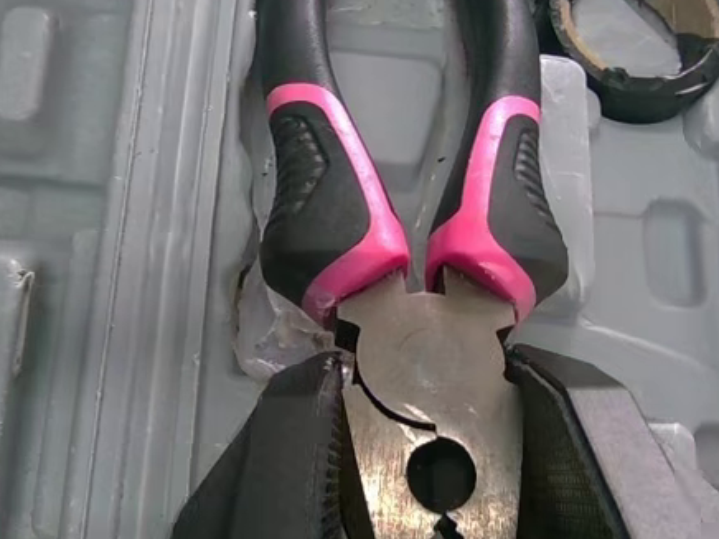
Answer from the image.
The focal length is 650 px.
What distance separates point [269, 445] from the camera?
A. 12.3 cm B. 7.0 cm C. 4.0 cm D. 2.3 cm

B. 7.0 cm

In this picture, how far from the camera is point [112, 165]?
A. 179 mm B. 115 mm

B. 115 mm

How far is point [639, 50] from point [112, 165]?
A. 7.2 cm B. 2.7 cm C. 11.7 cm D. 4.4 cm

C. 11.7 cm

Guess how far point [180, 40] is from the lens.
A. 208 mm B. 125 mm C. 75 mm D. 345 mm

B. 125 mm

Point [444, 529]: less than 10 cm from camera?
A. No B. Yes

B. Yes

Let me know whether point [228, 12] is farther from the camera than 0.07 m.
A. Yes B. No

A. Yes

